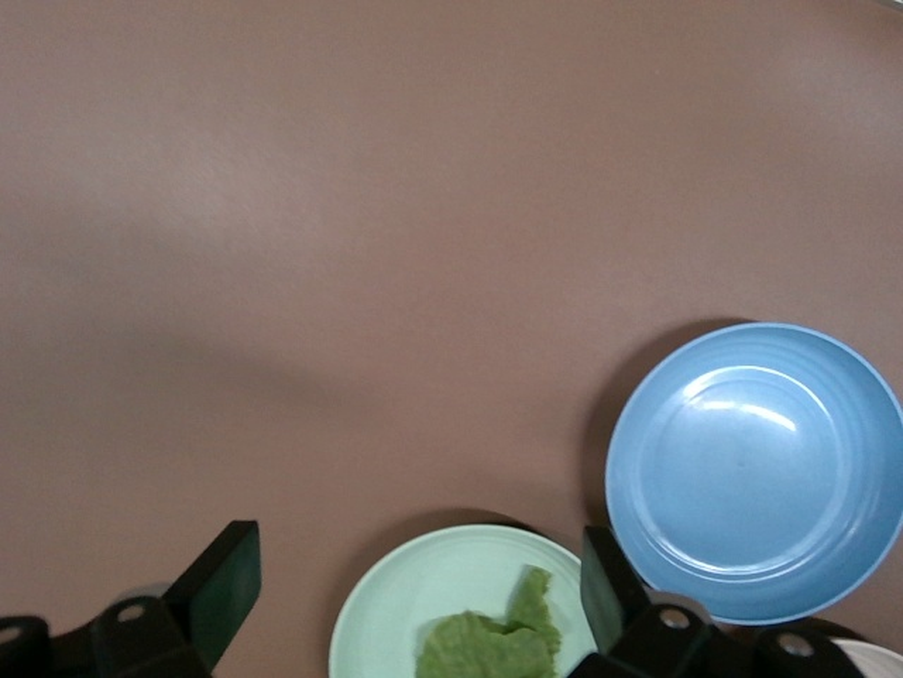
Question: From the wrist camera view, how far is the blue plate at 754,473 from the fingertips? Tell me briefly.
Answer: Estimated at 292 mm.

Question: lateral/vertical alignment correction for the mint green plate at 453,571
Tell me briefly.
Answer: About 8 mm to the right and 109 mm down.

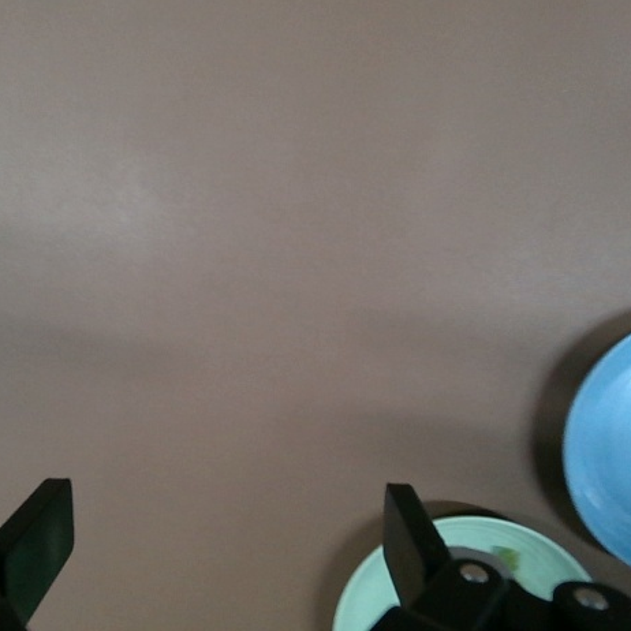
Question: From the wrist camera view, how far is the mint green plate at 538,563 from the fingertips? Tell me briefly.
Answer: Estimated at 340 mm.

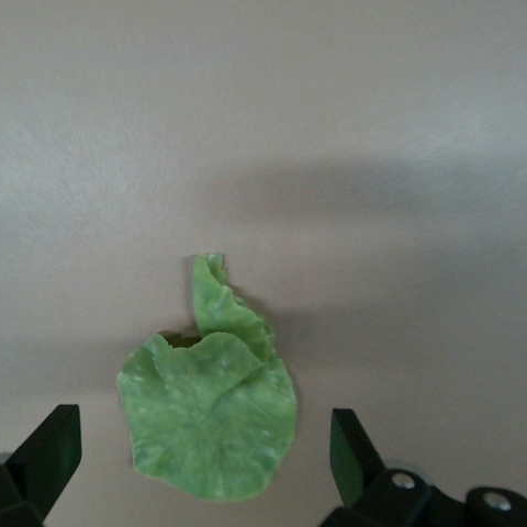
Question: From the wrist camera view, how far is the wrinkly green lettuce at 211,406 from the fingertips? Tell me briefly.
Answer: Estimated at 106 mm.

